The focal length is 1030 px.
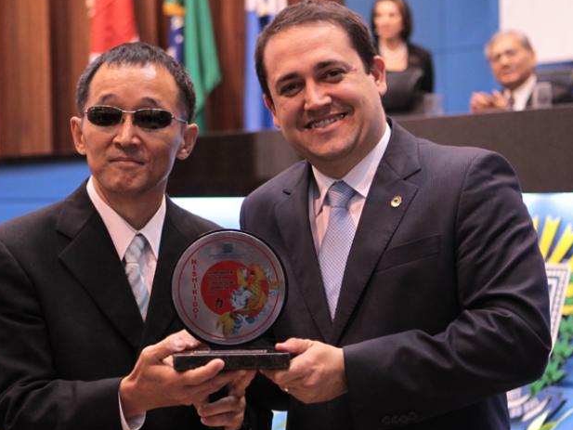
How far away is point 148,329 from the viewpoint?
5.10 ft

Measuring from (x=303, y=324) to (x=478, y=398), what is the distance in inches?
11.0

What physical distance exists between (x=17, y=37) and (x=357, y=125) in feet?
16.5

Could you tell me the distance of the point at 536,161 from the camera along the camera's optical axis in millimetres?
3020

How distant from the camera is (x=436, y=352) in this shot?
1.41 meters

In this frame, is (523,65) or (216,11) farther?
(216,11)

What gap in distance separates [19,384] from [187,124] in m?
0.49

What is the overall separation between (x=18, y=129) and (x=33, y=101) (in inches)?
8.4

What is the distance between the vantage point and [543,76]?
15.1 ft

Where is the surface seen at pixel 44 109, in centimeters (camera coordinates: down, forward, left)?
(-64, 621, 146)

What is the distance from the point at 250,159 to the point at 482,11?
13.7ft

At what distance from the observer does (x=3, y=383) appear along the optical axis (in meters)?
1.50

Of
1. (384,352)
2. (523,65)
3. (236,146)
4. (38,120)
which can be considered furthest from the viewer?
(38,120)

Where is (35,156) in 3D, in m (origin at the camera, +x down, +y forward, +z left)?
(-0.28, 4.94, 1.20)

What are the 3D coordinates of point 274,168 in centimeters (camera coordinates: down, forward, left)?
(-17, 378, 4)

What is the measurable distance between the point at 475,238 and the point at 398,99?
2843 mm

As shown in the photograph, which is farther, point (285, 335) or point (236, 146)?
point (236, 146)

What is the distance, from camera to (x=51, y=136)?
629 centimetres

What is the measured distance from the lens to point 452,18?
7676 mm

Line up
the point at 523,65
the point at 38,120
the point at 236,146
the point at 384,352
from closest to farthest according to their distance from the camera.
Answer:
the point at 384,352
the point at 236,146
the point at 523,65
the point at 38,120

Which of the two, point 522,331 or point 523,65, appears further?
point 523,65

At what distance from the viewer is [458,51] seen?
25.1 ft

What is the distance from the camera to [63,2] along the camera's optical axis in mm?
6354
